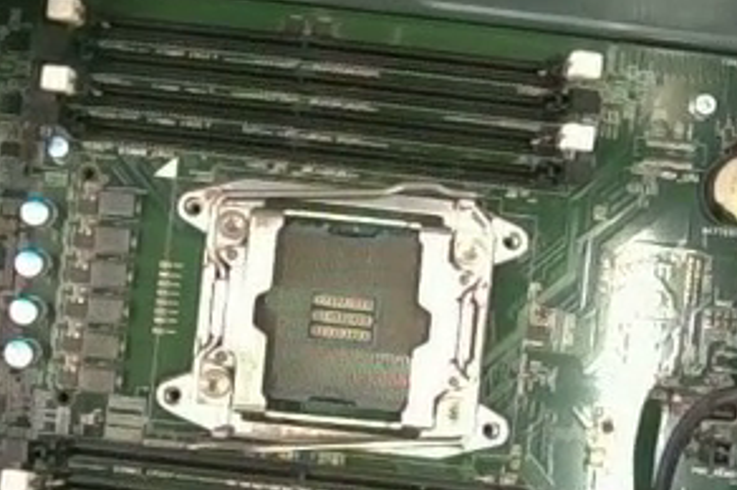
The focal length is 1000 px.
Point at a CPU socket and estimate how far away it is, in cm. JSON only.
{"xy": [347, 296], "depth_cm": 29.4}
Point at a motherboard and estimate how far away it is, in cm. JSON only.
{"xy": [251, 347], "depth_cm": 29.2}
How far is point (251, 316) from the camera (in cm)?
29.3
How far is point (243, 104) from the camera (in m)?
0.295
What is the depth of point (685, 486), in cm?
29.5
